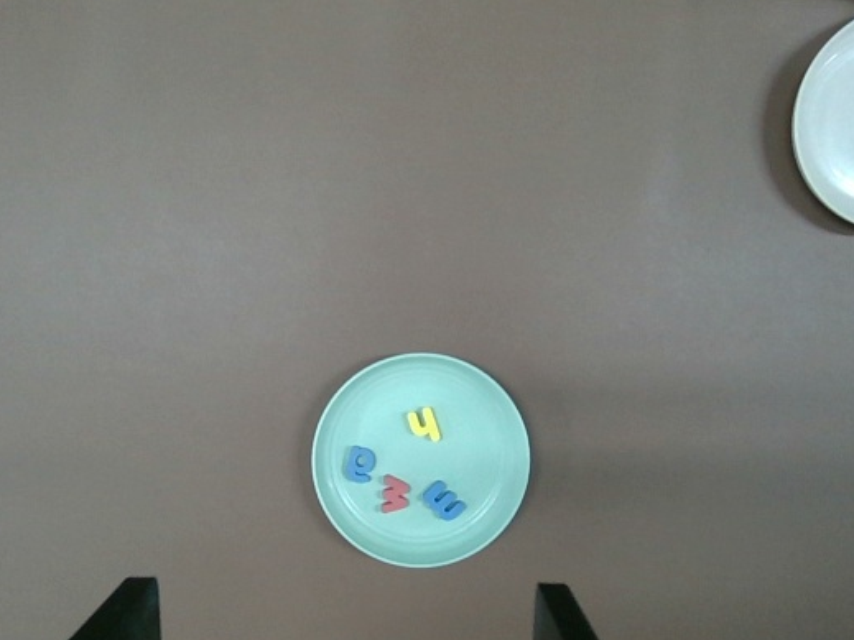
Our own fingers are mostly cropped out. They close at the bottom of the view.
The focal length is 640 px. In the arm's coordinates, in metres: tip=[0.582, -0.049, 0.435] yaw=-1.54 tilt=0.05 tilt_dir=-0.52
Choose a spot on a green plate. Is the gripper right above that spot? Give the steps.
Green plate: pixel (469, 413)
Going straight down, the gripper lands at: (367, 417)
Error right in the image: about 0.096 m
Error up in the image: about 0.002 m
Image right, in the arm's axes = (cos(yaw), sin(yaw)) = (cos(-1.54), sin(-1.54)) = (0.031, -1.000)
Image up, in the arm's axes = (-sin(yaw), cos(yaw)) = (1.000, 0.031)
Move = error right * image right + error up * image up = 0.096 * (0.031, -1.000) + 0.002 * (1.000, 0.031) = (0.005, -0.096) m
Goal = tip + move = (0.582, -0.049) + (0.005, -0.096) = (0.587, -0.145) m
Distance to move = sqrt(0.005^2 + (-0.096)^2) = 0.096 m
Lined up (within 0.02 m)? 0.096 >= 0.02, so no
